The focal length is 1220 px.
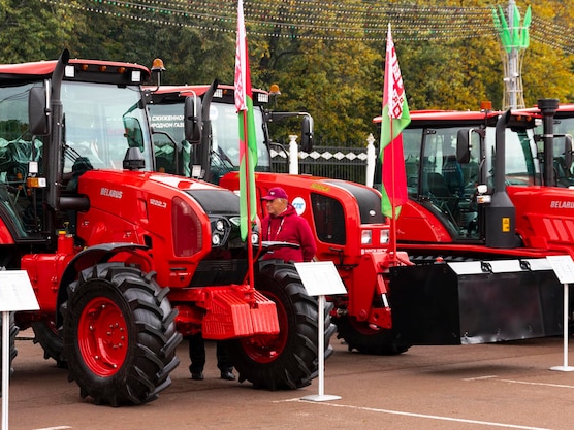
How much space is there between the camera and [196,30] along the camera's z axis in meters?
33.2

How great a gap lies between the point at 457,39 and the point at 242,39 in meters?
32.9

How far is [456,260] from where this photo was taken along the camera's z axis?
1565 centimetres

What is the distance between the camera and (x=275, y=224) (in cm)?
1266

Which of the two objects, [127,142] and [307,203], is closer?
[127,142]

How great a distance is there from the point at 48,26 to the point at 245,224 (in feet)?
70.6

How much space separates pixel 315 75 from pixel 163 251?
28.3 metres

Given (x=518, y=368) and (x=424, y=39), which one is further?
(x=424, y=39)

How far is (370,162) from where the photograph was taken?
27668 mm

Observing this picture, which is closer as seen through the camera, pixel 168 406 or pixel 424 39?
pixel 168 406

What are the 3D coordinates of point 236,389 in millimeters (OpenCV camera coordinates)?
(-467, 1628, 11341)

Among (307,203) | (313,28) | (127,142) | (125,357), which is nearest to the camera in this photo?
(125,357)

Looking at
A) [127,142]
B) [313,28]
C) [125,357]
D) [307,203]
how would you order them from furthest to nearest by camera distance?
[313,28]
[307,203]
[127,142]
[125,357]

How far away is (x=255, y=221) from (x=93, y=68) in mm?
2244

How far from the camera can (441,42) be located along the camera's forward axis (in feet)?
138

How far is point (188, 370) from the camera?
1257 centimetres

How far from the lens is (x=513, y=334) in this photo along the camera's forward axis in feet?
42.6

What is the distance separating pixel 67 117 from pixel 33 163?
544mm

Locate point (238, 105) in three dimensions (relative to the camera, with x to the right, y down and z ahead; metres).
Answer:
(-0.44, -1.00, 11.08)

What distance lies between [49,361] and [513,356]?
5.43 meters

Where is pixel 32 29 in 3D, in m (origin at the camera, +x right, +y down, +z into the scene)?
(-6.38, -4.66, 30.45)

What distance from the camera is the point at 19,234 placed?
11.6m

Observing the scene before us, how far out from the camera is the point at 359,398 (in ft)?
35.5
